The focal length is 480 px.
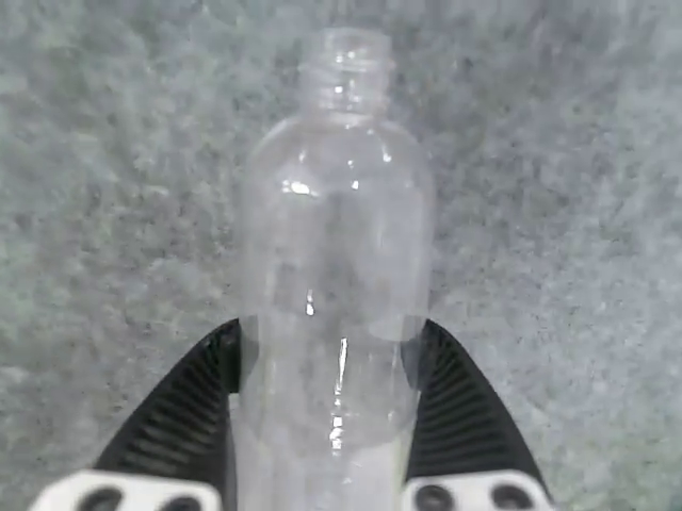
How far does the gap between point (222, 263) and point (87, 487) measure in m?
0.085

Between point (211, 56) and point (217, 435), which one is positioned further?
point (211, 56)

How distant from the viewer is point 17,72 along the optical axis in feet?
0.420

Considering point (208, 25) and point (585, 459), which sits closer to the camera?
point (208, 25)

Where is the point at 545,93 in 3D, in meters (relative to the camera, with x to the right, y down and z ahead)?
(0.061, -0.051, 0.151)

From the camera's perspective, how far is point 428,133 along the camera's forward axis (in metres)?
0.149

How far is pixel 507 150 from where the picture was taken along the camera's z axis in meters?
0.155

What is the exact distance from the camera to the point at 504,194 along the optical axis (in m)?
0.159

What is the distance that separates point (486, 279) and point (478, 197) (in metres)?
0.029

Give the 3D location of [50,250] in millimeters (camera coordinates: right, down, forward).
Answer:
(-88, -2, 142)

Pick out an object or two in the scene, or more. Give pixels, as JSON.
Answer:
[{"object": "clear bottle", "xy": [336, 213]}]

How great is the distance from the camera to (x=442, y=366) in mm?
112

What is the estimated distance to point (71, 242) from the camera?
0.142 m

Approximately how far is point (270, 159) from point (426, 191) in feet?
0.161

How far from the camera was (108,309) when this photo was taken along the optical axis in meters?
0.150

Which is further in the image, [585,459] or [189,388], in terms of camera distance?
[585,459]

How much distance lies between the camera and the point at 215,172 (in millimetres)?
143

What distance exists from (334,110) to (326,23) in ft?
0.083
